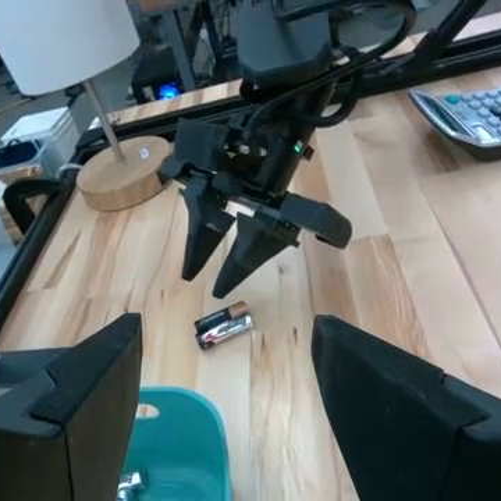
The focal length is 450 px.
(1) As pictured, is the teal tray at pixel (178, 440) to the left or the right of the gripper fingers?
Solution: left
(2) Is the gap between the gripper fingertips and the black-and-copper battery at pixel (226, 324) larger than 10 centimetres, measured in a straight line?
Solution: yes
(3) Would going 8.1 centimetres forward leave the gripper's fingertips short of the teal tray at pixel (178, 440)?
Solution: yes
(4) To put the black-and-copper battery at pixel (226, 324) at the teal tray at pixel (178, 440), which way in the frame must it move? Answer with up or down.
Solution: down
